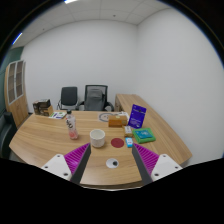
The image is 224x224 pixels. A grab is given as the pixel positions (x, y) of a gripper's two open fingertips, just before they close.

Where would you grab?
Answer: [[64, 116], [74, 115]]

